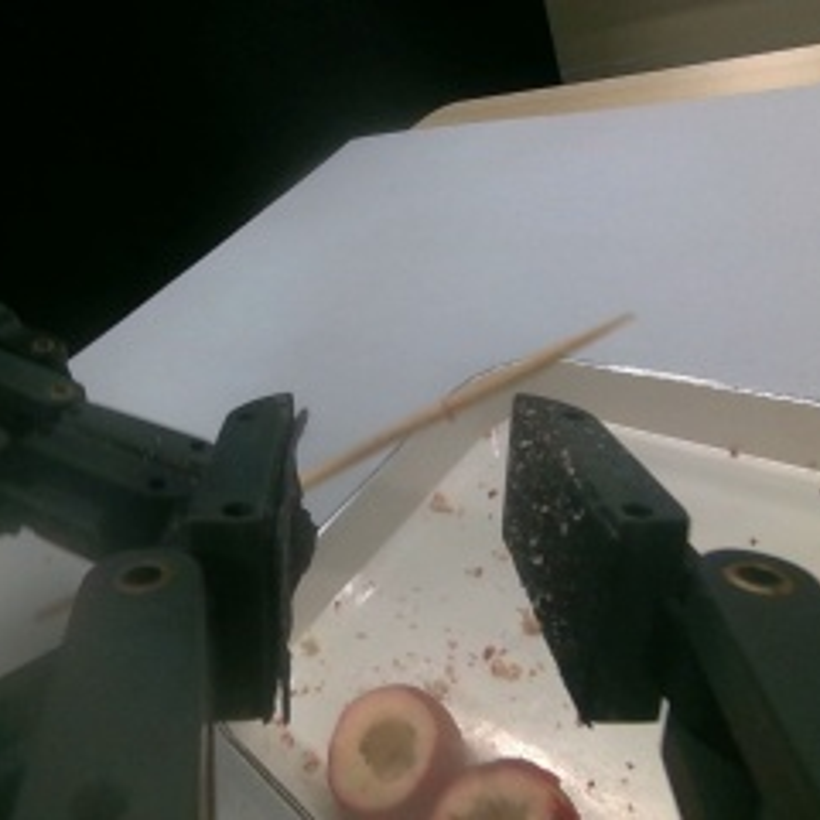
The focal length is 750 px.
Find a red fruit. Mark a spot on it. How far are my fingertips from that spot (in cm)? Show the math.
Where the fingertips would meet: pixel (396, 452), depth ~ 11.2 cm
Red fruit: pixel (394, 743), depth ~ 15.9 cm
Ahead = object depth - fingertip depth = 15.9 - 11.2 = 4.7 cm
Right of the fingertips ~ 0.3 cm
Down from the fingertips ~ 6.5 cm
Total distance = sqrt(ahead**2 + right**2 + down**2) = sqrt(4.7**2 + 0.3**2 + 6.5**2) = 8.0 cm
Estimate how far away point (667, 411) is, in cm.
21.2
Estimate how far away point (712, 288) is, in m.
0.261
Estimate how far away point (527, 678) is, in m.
0.175
